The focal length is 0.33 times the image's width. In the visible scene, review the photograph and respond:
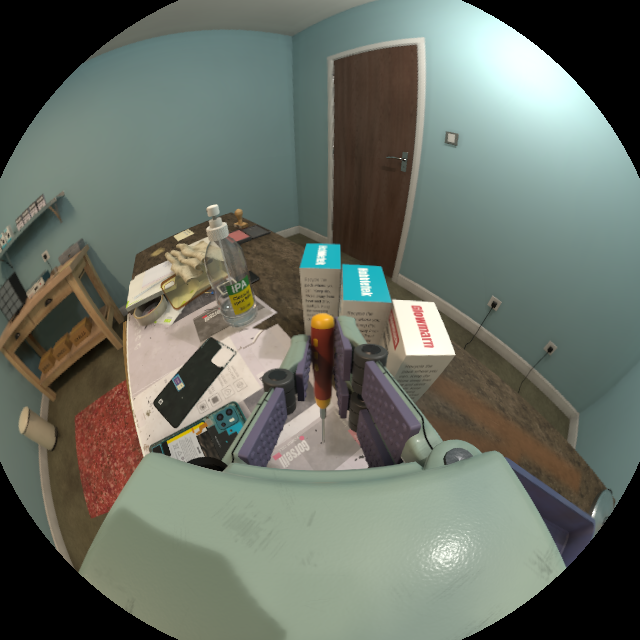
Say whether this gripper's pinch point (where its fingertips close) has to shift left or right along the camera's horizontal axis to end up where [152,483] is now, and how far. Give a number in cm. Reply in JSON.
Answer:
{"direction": "left", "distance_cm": 3.4}

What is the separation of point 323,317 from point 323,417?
0.283ft

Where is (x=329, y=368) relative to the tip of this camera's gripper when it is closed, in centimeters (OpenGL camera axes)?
(0.4, -0.8, -0.8)

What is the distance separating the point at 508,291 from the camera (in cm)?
96.4

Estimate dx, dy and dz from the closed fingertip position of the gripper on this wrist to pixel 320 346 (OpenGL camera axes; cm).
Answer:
(-0.1, 0.8, -0.1)

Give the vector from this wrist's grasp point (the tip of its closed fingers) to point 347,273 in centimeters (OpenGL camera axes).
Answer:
(3.0, 7.8, -11.3)

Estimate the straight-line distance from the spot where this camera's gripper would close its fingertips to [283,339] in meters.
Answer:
0.226

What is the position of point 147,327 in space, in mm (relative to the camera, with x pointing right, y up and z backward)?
(-390, -17, -365)

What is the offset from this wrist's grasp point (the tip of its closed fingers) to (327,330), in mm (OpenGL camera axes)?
(3, 18, 2)

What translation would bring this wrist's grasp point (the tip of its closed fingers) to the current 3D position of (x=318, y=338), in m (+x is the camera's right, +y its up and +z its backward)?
(-0.003, 0.013, 0.001)

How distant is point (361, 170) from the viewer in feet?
4.563

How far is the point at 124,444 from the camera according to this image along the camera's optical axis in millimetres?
717

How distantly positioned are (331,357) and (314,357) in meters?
0.011

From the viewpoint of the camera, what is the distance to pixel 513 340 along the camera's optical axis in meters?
1.041

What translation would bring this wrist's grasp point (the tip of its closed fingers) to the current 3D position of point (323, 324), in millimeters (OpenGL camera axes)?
(0, 21, 3)

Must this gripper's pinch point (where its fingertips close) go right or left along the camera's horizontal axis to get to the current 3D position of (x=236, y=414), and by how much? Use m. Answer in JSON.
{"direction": "left", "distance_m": 0.112}

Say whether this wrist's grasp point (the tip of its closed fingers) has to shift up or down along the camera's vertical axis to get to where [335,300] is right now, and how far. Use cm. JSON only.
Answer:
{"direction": "up", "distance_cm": 5.1}

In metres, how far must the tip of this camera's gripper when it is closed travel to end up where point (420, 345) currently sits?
0.093

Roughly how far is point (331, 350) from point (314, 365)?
0.051 ft

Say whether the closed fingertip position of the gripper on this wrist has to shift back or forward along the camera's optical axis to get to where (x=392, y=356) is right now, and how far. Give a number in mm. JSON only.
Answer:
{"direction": "forward", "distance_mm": 69}
